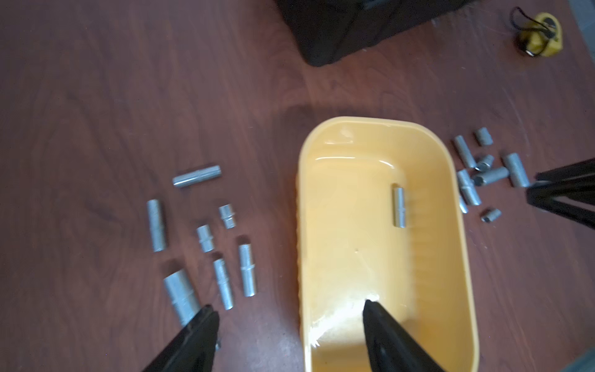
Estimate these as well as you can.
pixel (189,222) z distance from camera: 0.216 m.
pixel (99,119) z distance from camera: 0.213 m.
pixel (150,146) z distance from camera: 0.219 m.
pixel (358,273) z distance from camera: 0.240 m.
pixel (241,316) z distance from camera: 0.212 m.
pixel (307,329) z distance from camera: 0.162 m.
